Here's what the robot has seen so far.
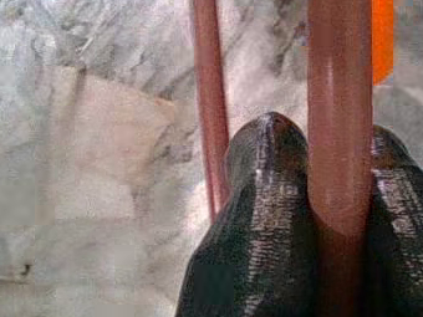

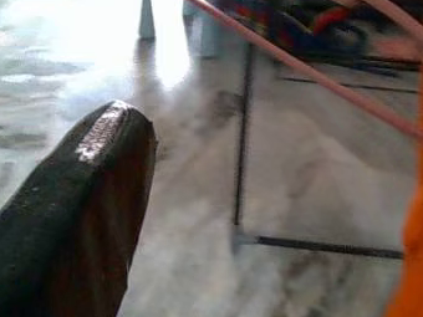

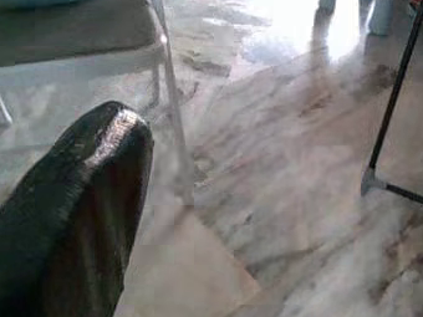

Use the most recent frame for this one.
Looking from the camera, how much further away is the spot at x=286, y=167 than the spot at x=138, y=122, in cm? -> 113.7cm.
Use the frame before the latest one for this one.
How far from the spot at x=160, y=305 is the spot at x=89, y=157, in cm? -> 94.2cm.
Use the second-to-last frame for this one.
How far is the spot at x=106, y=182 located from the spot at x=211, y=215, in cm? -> 106.3cm.
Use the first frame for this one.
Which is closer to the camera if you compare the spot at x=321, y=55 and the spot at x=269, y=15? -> The spot at x=321, y=55.
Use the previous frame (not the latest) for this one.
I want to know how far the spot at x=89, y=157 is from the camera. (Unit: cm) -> 7.7cm.
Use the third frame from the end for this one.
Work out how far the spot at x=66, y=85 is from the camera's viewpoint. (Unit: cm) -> 115.6cm.
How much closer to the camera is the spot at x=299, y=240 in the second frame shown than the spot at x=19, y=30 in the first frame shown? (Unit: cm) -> 24.6cm.
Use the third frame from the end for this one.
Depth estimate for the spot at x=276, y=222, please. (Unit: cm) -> 6.2cm.
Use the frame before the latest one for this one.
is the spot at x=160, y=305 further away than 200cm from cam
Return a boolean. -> False
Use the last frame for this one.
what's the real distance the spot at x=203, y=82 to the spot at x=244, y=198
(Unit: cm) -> 47.3cm.
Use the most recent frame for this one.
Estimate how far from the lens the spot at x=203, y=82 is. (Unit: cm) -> 150.2cm.
